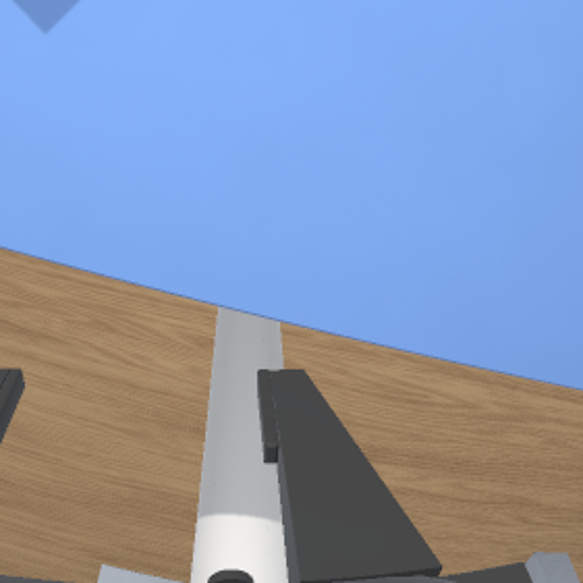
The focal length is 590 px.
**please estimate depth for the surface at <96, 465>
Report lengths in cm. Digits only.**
137.3

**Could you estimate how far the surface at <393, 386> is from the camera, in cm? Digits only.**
130.4

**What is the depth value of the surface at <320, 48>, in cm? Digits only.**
18.2

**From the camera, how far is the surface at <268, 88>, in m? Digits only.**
0.187

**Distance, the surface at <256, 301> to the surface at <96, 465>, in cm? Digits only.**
131.4

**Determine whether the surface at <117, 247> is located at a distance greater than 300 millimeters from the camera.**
no

